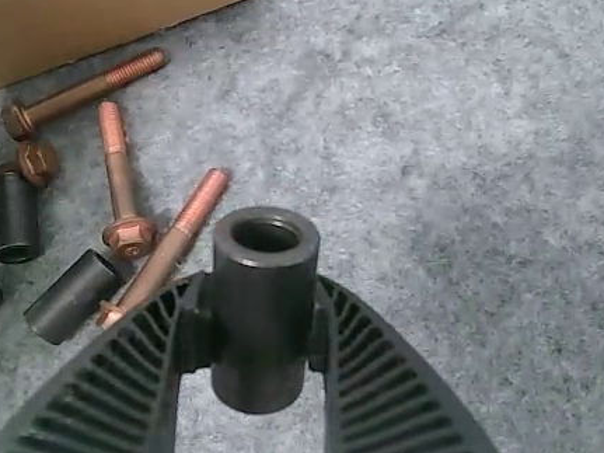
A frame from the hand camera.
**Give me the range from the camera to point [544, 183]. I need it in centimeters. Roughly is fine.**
23 cm

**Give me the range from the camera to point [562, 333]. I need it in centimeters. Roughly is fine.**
21 cm

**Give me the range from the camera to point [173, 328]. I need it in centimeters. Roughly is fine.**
11 cm

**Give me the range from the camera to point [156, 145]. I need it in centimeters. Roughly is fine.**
27 cm

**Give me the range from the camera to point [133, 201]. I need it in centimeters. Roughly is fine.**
25 cm

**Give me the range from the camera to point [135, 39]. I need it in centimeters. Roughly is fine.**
30 cm

